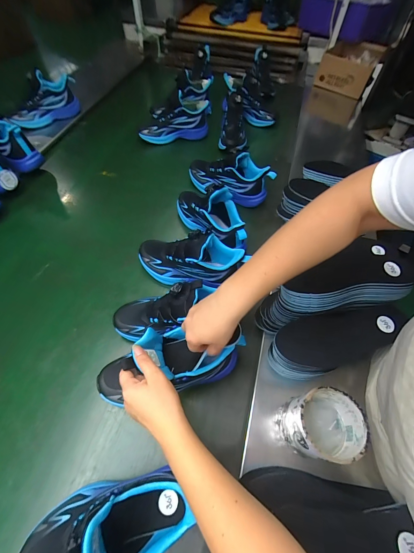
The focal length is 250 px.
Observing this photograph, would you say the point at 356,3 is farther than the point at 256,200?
Yes

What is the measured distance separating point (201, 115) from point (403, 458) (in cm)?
98.8

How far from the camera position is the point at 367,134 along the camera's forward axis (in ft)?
4.038

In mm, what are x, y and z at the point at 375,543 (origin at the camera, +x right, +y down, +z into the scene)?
(178, 281, 269)

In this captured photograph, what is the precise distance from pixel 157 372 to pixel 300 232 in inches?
9.48

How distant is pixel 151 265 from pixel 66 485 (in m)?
0.397

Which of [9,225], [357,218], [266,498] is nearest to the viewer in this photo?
[357,218]

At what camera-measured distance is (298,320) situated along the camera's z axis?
41.6 cm

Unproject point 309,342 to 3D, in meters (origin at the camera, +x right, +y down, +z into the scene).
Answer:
(0.161, 0.103, 0.401)

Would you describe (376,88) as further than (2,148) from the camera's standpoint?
Yes

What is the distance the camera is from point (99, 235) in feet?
2.229

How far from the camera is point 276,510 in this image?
293 mm

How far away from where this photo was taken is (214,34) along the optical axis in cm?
154.1

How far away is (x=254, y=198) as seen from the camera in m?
0.705

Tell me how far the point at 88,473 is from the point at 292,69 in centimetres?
201.7

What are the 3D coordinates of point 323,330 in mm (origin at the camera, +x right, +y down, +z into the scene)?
(188, 87, 409)

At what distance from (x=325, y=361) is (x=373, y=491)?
7.27 inches

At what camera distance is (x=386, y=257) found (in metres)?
0.450

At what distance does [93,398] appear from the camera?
45.1 cm

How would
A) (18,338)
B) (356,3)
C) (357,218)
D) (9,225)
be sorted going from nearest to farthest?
1. (357,218)
2. (18,338)
3. (9,225)
4. (356,3)

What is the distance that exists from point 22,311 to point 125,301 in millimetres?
210

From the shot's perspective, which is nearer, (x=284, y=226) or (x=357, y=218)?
(x=357, y=218)

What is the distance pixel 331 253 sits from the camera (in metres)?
0.292
